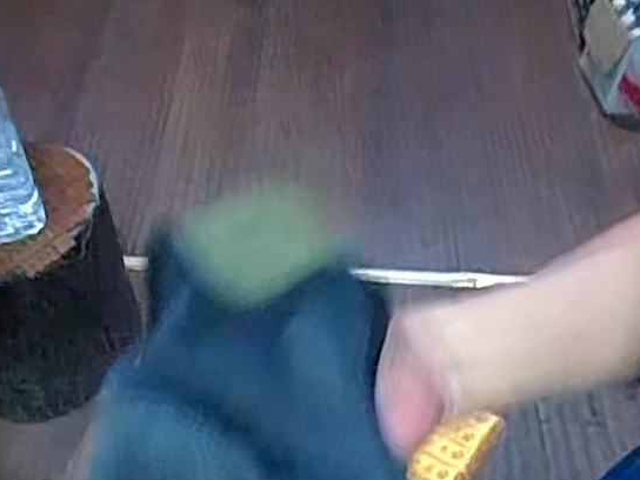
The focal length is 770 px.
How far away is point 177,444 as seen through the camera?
0.944 ft

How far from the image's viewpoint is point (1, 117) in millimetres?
1232

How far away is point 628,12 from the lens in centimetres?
228.2

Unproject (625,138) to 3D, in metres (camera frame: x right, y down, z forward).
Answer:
(0.855, -0.274, 2.348)

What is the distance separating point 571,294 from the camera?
0.404 m

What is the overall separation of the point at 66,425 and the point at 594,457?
1.261 meters

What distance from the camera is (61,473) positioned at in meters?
1.489

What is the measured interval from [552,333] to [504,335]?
0.084 feet

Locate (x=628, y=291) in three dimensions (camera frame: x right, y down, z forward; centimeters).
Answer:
(15.4, 2.8, 40.8)

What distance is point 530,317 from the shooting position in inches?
15.57

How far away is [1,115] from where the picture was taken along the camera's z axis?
1.241 meters

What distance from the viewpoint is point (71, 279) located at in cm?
132.7

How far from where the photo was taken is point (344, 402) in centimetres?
31.2

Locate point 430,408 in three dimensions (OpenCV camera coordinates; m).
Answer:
(0.050, 0.080, 0.359)
